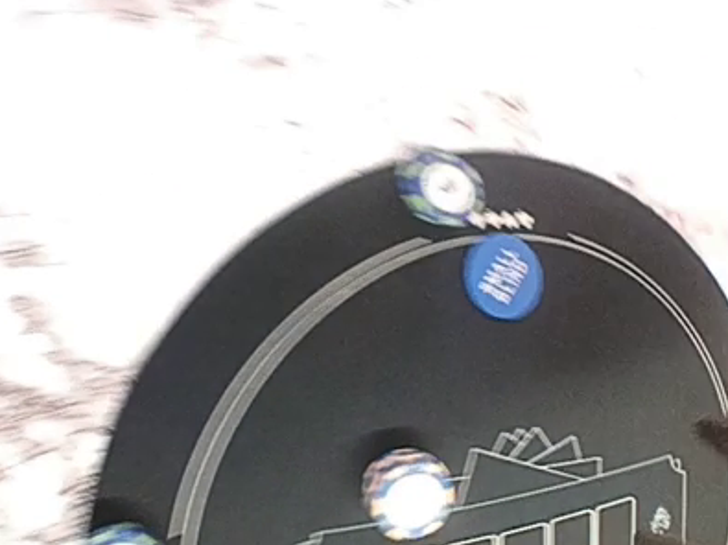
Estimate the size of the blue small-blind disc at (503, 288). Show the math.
Physical span ≈ 4.8 cm
Edge pixels: (503, 234), (503, 319)
Span in pixels = 319 - 234 = 85 px
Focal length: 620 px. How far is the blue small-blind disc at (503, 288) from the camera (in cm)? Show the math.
Distance = focal length × physical span / span in pixels = 620 × 4.8 / 85 = 35.0 cm
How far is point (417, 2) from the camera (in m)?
0.361
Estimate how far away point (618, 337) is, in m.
0.354
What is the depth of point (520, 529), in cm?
32.3
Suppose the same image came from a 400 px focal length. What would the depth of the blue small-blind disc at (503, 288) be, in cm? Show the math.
Distance = focal length × physical span / span in pixels = 400 × 4.8 / 85 = 22.6 cm
